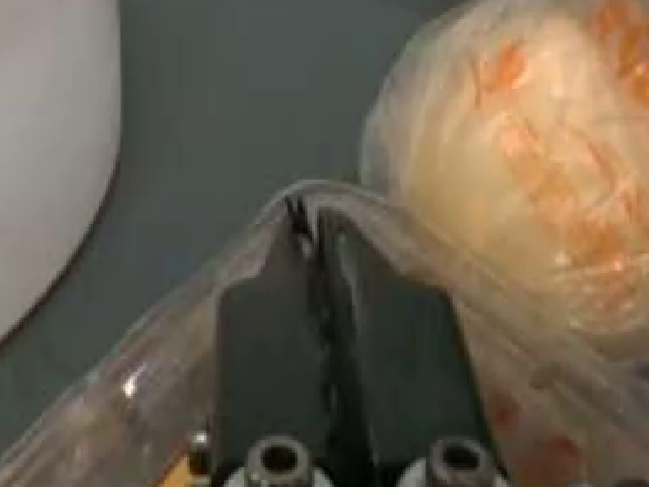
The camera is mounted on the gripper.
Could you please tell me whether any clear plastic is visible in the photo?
Yes, clear plastic is visible in the photo.
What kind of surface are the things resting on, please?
A plain grey surface
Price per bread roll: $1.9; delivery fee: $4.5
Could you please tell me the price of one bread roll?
One bread roll costs $1.9.
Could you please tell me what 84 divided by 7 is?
It is 12
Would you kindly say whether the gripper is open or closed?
The gripper appears to be closed.
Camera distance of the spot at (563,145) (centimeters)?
19.4 cm from the camera.
